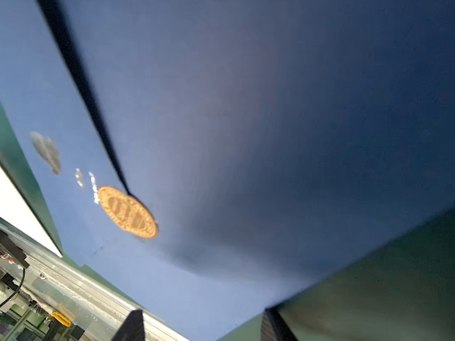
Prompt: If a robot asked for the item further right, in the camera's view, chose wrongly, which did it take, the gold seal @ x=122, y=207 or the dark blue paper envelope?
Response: the gold seal

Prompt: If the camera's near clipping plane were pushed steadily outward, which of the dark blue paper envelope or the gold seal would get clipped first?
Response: the dark blue paper envelope

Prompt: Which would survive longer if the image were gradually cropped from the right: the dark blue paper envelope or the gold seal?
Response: the gold seal

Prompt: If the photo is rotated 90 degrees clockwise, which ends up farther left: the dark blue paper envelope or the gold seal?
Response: the gold seal

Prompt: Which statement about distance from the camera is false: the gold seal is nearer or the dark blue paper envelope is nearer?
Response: the gold seal is nearer

